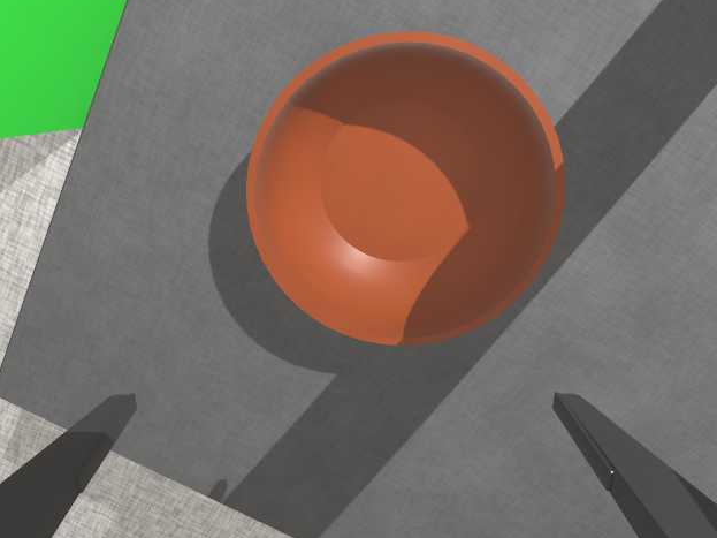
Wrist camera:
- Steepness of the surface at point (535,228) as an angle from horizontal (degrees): 80°
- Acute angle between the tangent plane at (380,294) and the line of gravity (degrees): 37°
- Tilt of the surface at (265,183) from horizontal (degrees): 80°
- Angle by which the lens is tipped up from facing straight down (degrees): 20°
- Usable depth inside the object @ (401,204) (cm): 5cm
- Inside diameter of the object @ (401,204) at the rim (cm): 15cm
